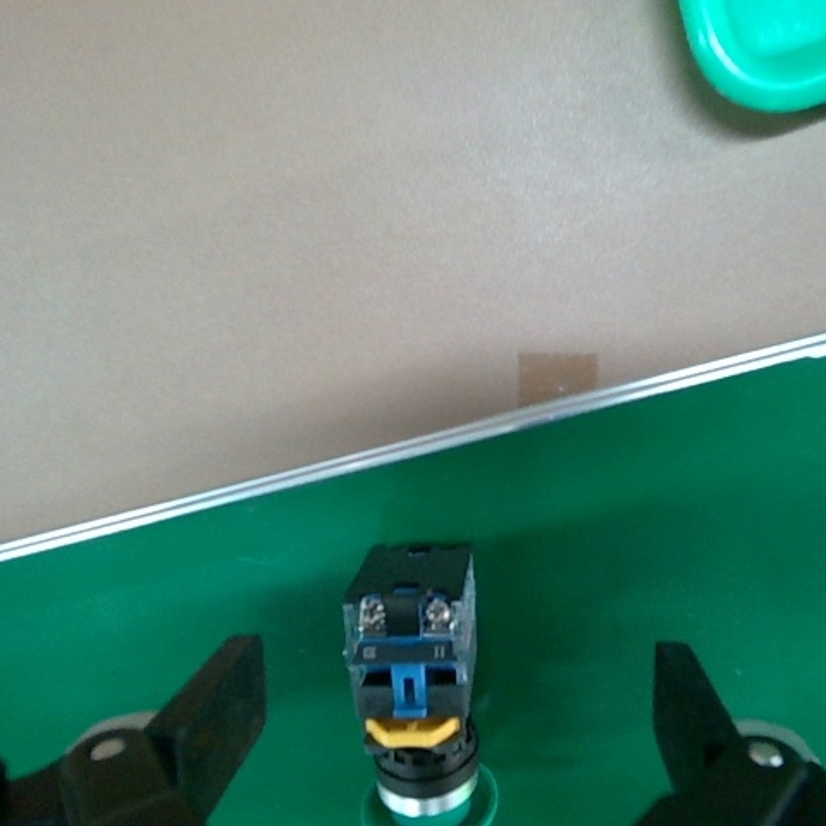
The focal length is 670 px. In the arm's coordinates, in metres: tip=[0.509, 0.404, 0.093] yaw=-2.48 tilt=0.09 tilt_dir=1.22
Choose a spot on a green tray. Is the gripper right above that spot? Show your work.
Green tray: at (776, 55)
Spot straight below the gripper: (465, 658)
Error right in the picture ≈ 0.095 m
Error up in the picture ≈ 0.167 m
Picture right, in the arm's axes = (cos(yaw), sin(yaw)) = (cos(-2.48), sin(-2.48)) = (-0.789, -0.614)
Picture up, in the arm's axes = (-sin(yaw), cos(yaw)) = (0.614, -0.789)
Move = error right · picture right + error up · picture up = 0.095 · (-0.789, -0.614) + 0.167 · (0.614, -0.789) = (0.028, -0.190) m
Target = tip + move = (0.509, 0.404) + (0.028, -0.190) = (0.537, 0.214) m
Distance to move = √(0.028² + (-0.190)²) = 0.192 m
Lined up (within 0.02 m)? 0.192 ≥ 0.02, so no
